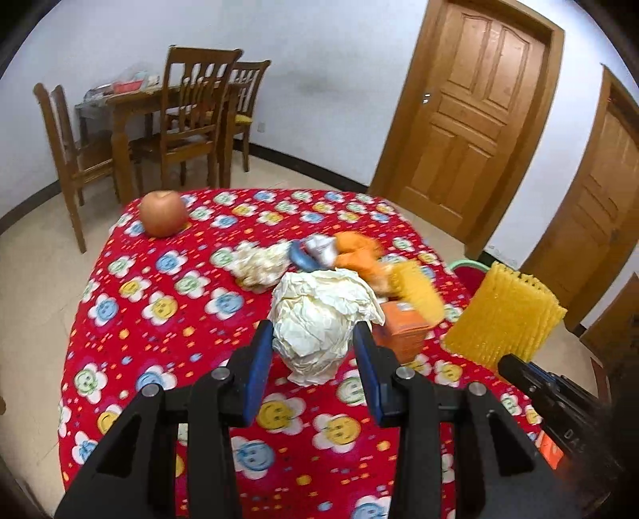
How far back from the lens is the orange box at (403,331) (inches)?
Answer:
Close to 7.7 in.
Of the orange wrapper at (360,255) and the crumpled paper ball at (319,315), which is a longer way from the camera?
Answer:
Farther: the orange wrapper
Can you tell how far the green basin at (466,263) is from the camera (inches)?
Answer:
Roughly 18.6 in.
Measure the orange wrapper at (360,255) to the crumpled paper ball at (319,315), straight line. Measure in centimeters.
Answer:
About 15.2 cm.
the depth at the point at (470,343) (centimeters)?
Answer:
It's 14.6 cm away.
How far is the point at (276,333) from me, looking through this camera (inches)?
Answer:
The depth is 4.1 in.
